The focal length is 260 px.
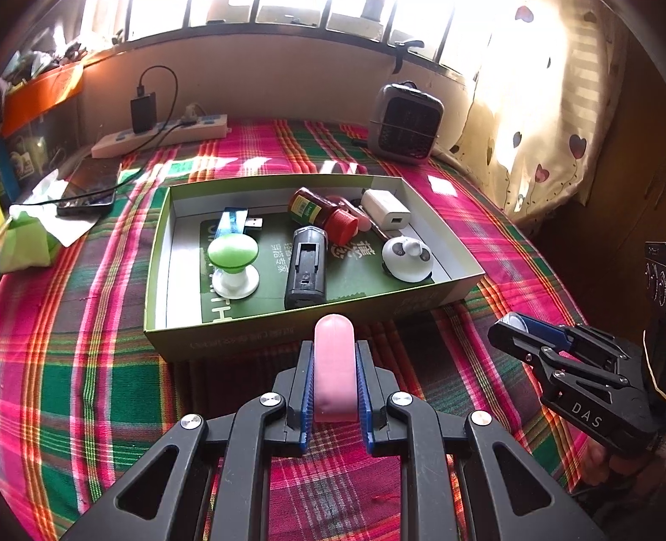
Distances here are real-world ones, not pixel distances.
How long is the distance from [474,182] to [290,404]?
1.930ft

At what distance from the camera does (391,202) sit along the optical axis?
23.7 centimetres

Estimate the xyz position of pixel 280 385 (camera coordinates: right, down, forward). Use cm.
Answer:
(-1.9, 4.1, 8.6)

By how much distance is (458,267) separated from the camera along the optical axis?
22.0cm

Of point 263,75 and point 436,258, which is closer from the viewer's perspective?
point 436,258

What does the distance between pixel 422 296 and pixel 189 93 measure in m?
0.558

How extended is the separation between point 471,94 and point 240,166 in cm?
57.1

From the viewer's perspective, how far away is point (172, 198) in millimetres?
197

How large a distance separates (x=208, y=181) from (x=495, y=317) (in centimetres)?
29.1

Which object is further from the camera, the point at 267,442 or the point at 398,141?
the point at 398,141

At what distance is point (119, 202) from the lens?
215 millimetres

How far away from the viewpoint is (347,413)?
9.2 centimetres

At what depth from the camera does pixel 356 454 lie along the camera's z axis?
0.117 m

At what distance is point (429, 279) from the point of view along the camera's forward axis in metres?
0.223

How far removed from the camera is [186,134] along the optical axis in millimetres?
335

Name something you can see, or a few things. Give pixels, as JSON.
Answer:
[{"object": "plaid-covered table", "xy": [79, 375]}]

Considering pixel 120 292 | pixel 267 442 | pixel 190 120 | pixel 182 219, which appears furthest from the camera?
pixel 190 120

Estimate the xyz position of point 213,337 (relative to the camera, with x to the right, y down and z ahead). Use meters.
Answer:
(-0.062, 0.034, 0.122)
